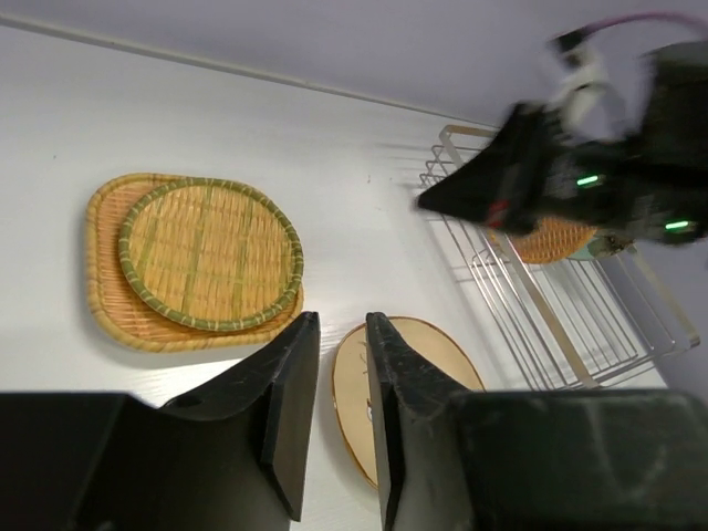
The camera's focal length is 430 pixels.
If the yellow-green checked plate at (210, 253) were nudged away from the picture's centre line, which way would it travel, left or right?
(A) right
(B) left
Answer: (B)
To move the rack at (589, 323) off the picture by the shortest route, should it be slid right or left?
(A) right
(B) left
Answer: (A)
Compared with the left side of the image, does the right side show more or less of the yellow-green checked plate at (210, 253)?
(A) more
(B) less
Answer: (B)
